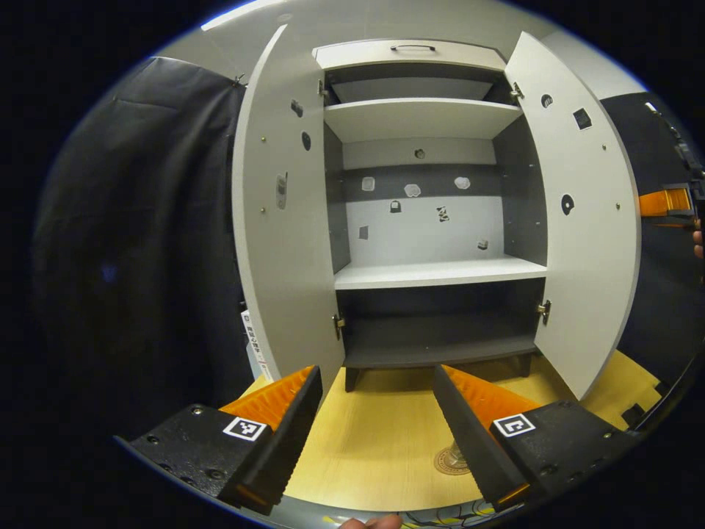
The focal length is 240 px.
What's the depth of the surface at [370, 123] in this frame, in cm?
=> 51 cm
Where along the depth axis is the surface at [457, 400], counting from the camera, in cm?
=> 9 cm
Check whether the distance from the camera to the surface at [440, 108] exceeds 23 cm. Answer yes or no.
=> yes
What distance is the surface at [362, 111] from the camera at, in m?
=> 0.44 m
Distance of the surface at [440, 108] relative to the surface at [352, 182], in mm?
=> 363 mm
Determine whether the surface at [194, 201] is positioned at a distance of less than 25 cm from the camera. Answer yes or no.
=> no
